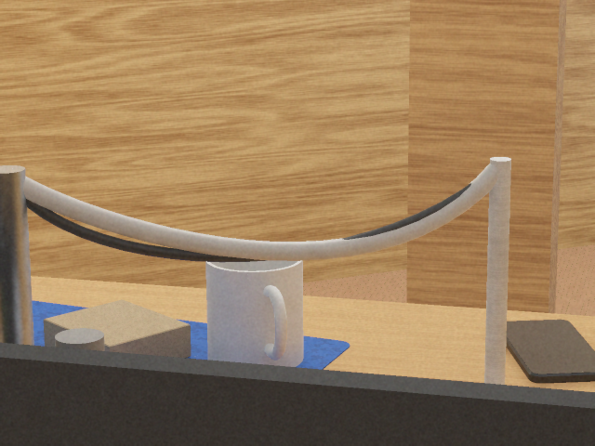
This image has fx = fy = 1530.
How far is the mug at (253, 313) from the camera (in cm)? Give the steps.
True span: about 8.0 cm
Edge pixels: (207, 313), (302, 313)
Apparent span = 302 - 207 = 95 px
Depth = focal length * true span / apparent span = 1530 * 8.0 / 95 = 128.8 cm
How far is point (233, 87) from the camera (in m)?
3.97
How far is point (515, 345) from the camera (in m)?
1.33
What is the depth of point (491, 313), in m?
1.08
